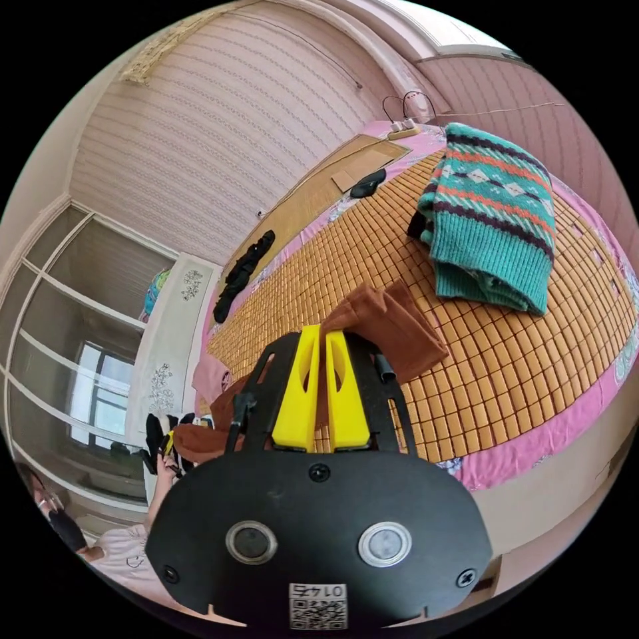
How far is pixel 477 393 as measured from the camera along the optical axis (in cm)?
21.1

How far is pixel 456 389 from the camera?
236 mm

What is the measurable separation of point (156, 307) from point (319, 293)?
141.7cm

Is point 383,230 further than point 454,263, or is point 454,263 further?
point 383,230

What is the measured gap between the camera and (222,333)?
3.429 ft

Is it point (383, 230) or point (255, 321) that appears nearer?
point (383, 230)

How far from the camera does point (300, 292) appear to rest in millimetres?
613

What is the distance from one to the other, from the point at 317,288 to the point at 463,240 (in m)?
0.411

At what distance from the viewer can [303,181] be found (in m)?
1.085

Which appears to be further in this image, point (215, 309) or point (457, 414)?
point (215, 309)

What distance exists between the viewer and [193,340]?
128.3 centimetres

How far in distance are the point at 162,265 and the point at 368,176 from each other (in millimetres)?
1898

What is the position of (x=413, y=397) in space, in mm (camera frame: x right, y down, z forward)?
(157, 121, 281)

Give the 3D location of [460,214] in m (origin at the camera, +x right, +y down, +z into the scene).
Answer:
(0.219, -0.175, 0.214)

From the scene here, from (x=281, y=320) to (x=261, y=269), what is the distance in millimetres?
467

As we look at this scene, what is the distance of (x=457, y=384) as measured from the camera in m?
0.238

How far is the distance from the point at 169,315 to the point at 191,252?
735 millimetres

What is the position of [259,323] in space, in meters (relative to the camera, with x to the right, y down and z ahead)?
(-0.251, -0.008, 0.737)

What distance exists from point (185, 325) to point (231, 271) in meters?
0.636

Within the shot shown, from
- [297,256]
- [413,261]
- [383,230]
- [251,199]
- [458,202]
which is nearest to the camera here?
[458,202]

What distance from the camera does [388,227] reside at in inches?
17.46

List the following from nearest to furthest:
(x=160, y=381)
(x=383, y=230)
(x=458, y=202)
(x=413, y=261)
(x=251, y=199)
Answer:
1. (x=458, y=202)
2. (x=413, y=261)
3. (x=383, y=230)
4. (x=160, y=381)
5. (x=251, y=199)

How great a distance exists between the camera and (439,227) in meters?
0.240
